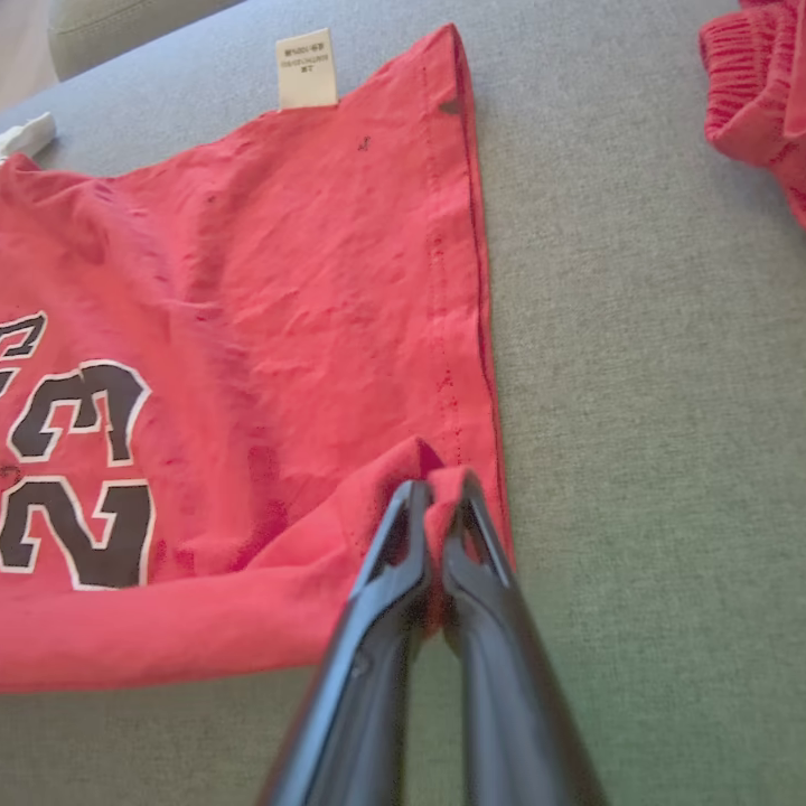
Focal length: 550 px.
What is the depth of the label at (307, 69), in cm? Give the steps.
Real size ≈ 2.5 cm
Opposite edges: (278, 73), (334, 66)
Apparent size = √((334 - 278)² + (73 - 66)²) = 56 px
Distance = focal length × real size / apparent size = 550 × 2.5 / 56 = 24.6 cm
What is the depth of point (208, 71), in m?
0.30
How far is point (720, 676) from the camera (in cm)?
14.9
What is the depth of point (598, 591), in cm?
16.3
